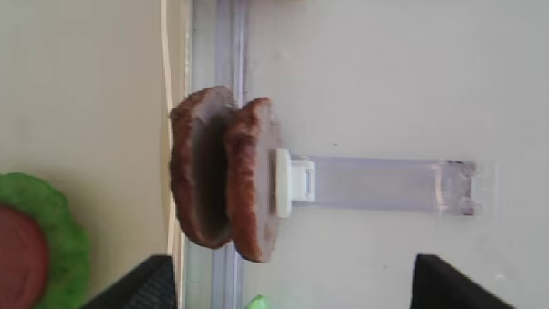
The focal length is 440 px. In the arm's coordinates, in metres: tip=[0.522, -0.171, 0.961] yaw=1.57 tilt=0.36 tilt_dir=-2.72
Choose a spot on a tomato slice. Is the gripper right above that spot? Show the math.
Tomato slice: pixel (23, 243)
Spot straight below the gripper: (330, 216)
Offset right in the image ≈ -0.198 m
Offset up in the image ≈ -0.019 m
Image right, in the arm's axes = (cos(yaw), sin(yaw)) = (cos(1.57), sin(1.57)) = (0.001, 1.000)
Image up, in the arm's axes = (-sin(yaw), cos(yaw)) = (-1.000, 0.001)
Move = offset right × image right + offset up × image up = -0.198 × (0.001, 1.000) + (-0.019) × (-1.000, 0.001) = (0.019, -0.198) m
Goal = tip + move = (0.522, -0.171) + (0.019, -0.198) = (0.541, -0.369) m
Distance to move = √(0.019² + (-0.198)²) = 0.199 m
Lined up (within 0.02 m)? 0.199 ≥ 0.02, so no
